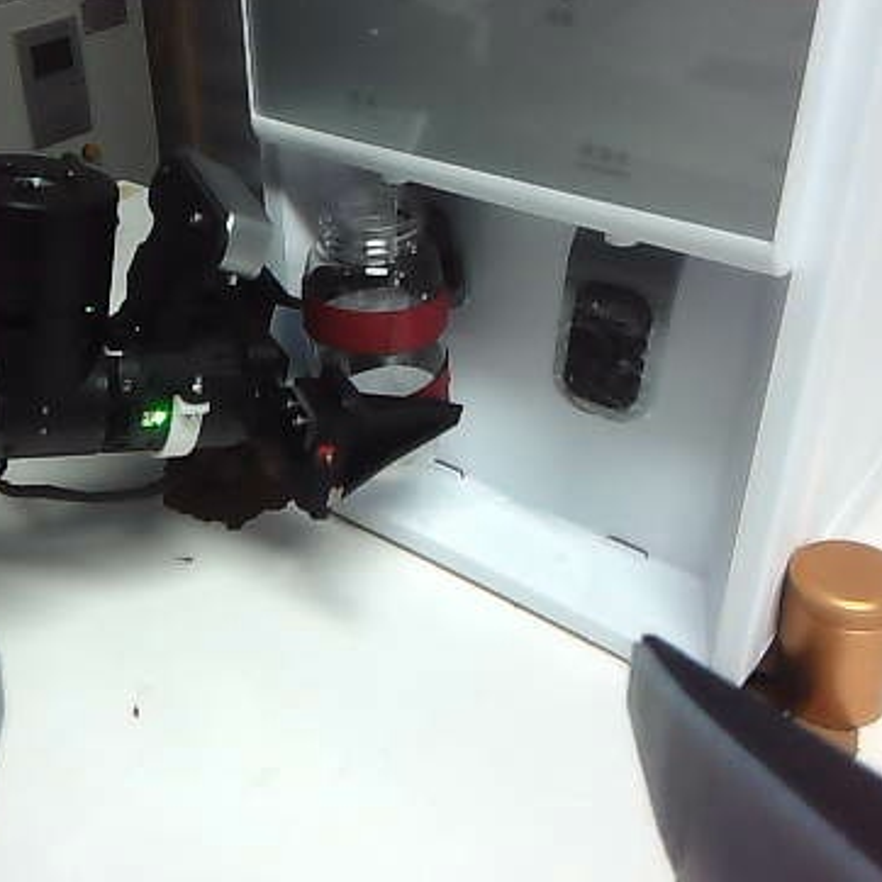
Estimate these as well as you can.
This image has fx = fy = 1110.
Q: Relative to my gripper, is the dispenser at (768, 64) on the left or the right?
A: Right.
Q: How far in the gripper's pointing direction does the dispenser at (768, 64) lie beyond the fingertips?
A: 0.271 m.
